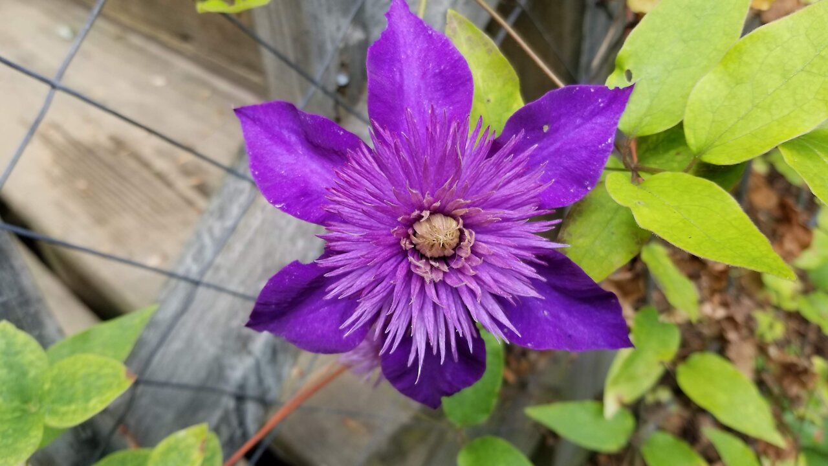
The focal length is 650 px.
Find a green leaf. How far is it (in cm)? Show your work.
Pixel: (697, 219)
Endpoints: (608, 176), (795, 275)
Span in the image = sqrt((795 - 608)^2 + (275 - 176)^2) = 212 px
Real span ≈ 6.0 cm
Distance from the camera = focal length * real span / span in the image = 650 * 6.0 / 212 = 18.4 cm
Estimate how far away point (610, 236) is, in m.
0.214
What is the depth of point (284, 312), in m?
0.201
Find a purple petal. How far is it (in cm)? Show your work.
Pixel: (569, 137)
Endpoints: (541, 205), (599, 85)
Span in the image = sqrt((599 - 541)^2 + (205 - 85)^2) = 133 px
Real span ≈ 3.9 cm
Distance from the camera = focal length * real span / span in the image = 650 * 3.9 / 133 = 19.1 cm
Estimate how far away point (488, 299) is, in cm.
18.8
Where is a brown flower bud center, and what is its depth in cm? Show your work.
Pixel: (436, 235)
Endpoints: (411, 241), (460, 230)
Span in the image = sqrt((460 - 411)^2 + (241 - 230)^2) = 50 px
Real span ≈ 1.4 cm
Distance from the camera = focal length * real span / span in the image = 650 * 1.4 / 50 = 18.2 cm
